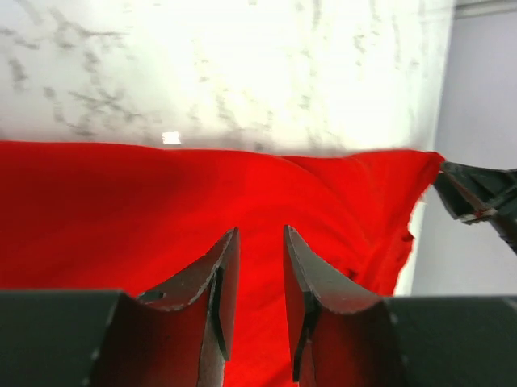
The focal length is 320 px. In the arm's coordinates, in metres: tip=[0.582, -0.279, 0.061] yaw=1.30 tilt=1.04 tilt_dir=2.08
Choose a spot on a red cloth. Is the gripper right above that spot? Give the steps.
Red cloth: pixel (98, 215)
Going straight down, the gripper lands at: (208, 220)
Error right in the picture ≈ -0.056 m
Error up in the picture ≈ 0.016 m
Picture right, in the arm's axes = (cos(yaw), sin(yaw)) = (cos(1.30), sin(1.30)) = (0.267, 0.964)
Picture up, in the arm's axes = (-sin(yaw), cos(yaw)) = (-0.964, 0.267)
Move = error right × picture right + error up × picture up = -0.056 × (0.267, 0.964) + 0.016 × (-0.964, 0.267) = (-0.030, -0.050) m
Target = tip + move = (0.582, -0.279) + (-0.030, -0.050) = (0.552, -0.329) m
Distance to move = √((-0.030)² + (-0.050)²) = 0.058 m
Lined up (within 0.02 m)? 0.058 ≥ 0.02, so no
